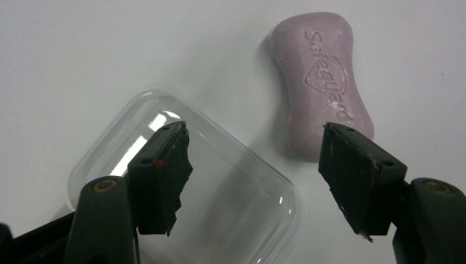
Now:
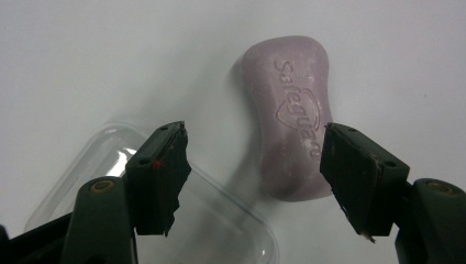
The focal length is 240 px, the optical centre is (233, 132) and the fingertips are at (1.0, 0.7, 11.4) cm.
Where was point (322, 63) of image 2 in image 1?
[348, 35]
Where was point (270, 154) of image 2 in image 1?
[299, 116]
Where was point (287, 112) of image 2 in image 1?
[316, 77]
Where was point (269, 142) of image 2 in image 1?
[298, 105]
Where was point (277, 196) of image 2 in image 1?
[303, 156]
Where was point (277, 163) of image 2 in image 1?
[305, 122]
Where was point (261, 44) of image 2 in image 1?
[292, 18]
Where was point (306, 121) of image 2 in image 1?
[333, 85]
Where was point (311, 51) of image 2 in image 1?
[339, 24]
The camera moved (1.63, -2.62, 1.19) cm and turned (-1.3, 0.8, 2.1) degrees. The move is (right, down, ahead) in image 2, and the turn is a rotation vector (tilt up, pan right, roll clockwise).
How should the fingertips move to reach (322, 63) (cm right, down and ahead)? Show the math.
Match in image 1: (348, 35)
Lens distortion: small
Without the rotation = (348, 35) rotated by (1.3, -0.8, -2.1) degrees = (341, 25)
Shift in y = 25 - 63 = -38 px
Pixels from centre = 25 - 132 = -107 px
Depth = (focal length · move down - pixels from centre · move ahead) / shift = (240 · (-2.62) - (-107) · 1.19) / (-38) = (-628.8 - (-127.33)) / (-38) = -501.47 / (-38) = 13.2 cm
Right of the camera = (x - centre x) · depth / focal length = (322 - 233) · 13.2 / 240 = 4.9 cm
Down from the camera = (y - centre y) · depth / focal length = (63 - 132) · 13.2 / 240 = -3.8 cm
From the fingertips = (right, down, depth) - fingertips = (4.9, -3.8, 13.2) - (1.0, 0.7, 11.4) = (3.9, -4.5, 1.8) cm
If I closed now, would that point be between the fingertips? no
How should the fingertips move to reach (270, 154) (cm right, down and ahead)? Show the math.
Match in image 1: (299, 116)
Lens distortion: small
Without the rotation = (299, 116) rotated by (1.3, -0.8, -2.1) degrees = (295, 108)
Shift in y = 108 - 154 = -46 px
Pixels from centre = 108 - 132 = -24 px
Depth = (focal length · move down - pixels from centre · move ahead) / shift = (240 · (-2.62) - (-24) · 1.19) / (-46) = (-628.8 - (-28.56)) / (-46) = -600.24 / (-46) = 13.0 cm
Right of the camera = (x - centre x) · depth / focal length = (270 - 233) · 13.0 / 240 = 2.0 cm
Down from the camera = (y - centre y) · depth / focal length = (154 - 132) · 13.0 / 240 = 1.2 cm
From the fingertips = (right, down, depth) - fingertips = (2.0, 1.2, 13.0) - (1.0, 0.7, 11.4) = (1.0, 0.5, 1.6) cm
If I closed now, would that point be between the fingertips? maybe
